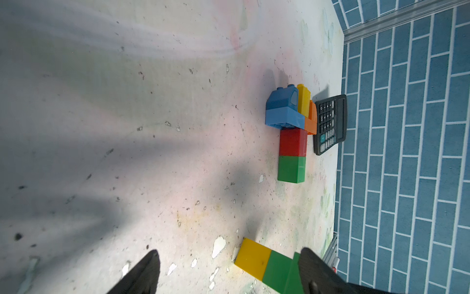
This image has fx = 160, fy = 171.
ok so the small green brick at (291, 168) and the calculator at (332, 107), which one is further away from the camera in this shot the calculator
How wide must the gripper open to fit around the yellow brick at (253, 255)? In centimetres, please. ~3.5 centimetres
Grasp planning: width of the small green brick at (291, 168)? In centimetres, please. ~4.0 centimetres
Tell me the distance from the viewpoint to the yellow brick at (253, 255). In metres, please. ~0.188 metres
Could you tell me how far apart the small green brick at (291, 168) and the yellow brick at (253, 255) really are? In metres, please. ~0.127 metres
